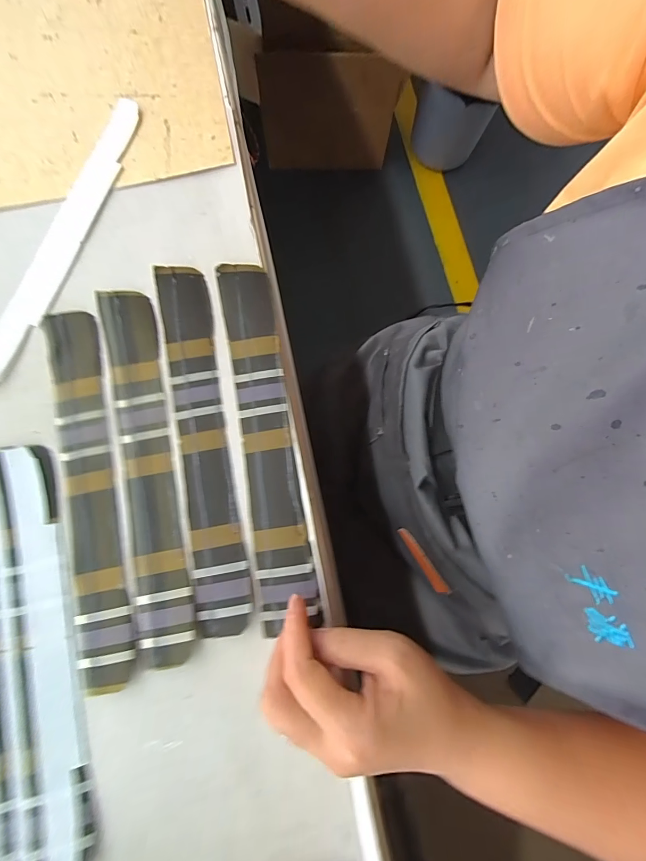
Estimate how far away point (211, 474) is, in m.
0.249
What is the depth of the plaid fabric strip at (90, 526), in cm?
24.9
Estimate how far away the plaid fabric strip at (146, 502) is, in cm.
24.9
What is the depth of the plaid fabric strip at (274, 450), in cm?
25.3
